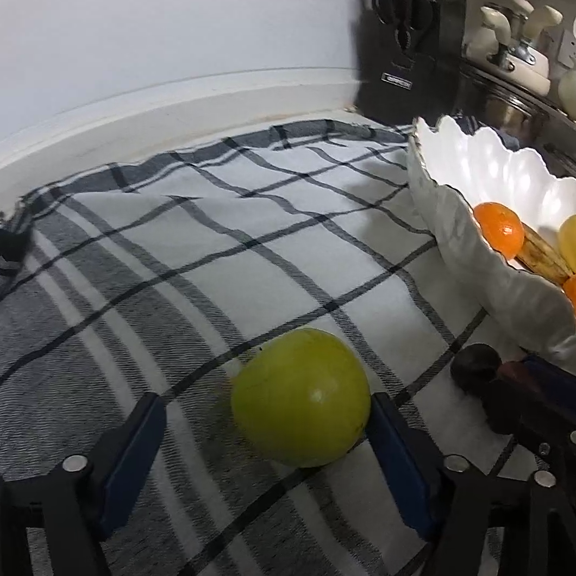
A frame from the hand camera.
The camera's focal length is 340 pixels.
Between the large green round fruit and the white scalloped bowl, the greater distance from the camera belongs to the white scalloped bowl.
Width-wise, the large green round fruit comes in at 4.3 centimeters.
